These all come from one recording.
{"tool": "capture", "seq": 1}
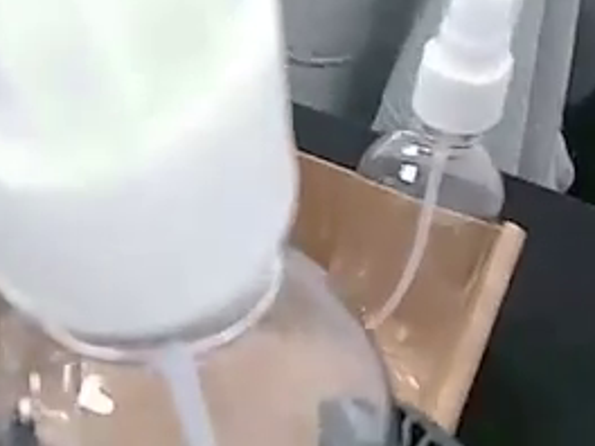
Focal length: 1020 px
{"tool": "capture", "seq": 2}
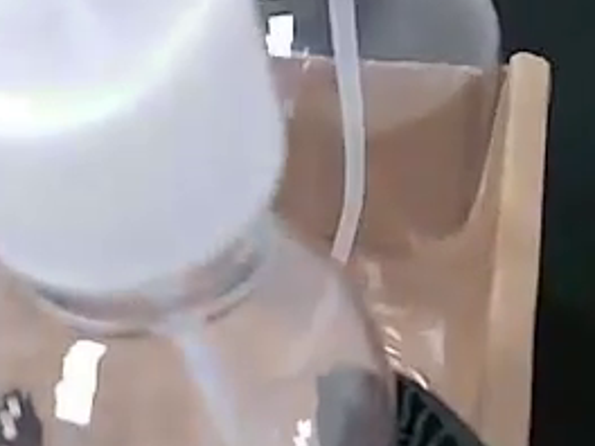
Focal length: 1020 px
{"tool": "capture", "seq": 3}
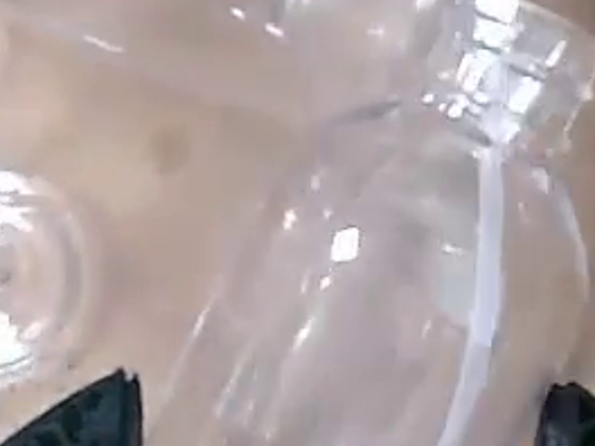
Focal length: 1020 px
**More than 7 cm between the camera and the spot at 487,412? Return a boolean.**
True

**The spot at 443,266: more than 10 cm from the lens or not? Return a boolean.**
True

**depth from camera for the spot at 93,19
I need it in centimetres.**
Roughly 16.3 cm

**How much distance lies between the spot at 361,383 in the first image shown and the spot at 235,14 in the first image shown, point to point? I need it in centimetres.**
Roughly 4.7 cm

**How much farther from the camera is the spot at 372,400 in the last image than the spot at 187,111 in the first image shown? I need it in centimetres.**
7.7 cm

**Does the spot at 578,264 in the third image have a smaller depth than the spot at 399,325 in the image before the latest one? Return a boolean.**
True

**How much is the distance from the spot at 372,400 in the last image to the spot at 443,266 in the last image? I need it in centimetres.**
Roughly 2.2 cm

